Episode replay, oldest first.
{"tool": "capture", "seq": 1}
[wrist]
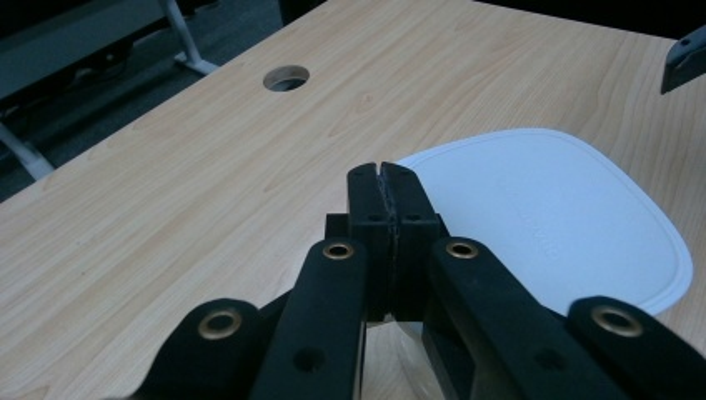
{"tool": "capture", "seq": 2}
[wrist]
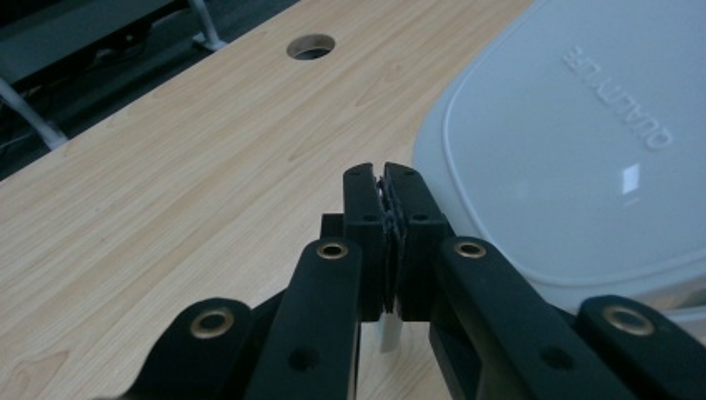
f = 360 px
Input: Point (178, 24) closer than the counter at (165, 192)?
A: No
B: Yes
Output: A
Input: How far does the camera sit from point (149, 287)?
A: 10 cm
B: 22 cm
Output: B
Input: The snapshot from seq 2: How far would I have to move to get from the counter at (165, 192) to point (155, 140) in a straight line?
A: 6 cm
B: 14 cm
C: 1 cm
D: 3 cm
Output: A
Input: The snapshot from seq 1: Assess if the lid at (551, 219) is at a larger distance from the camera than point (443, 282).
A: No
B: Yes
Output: B
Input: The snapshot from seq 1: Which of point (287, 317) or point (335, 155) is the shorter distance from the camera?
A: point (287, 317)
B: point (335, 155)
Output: A
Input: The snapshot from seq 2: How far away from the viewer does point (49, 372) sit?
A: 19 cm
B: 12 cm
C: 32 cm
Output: A
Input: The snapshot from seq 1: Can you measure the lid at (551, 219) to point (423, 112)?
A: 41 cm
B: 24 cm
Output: B
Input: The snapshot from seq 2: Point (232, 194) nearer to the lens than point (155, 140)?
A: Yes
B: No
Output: A
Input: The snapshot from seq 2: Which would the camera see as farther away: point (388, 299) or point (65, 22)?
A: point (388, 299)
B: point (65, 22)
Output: B
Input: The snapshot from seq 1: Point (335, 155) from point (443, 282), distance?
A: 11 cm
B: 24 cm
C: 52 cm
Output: B
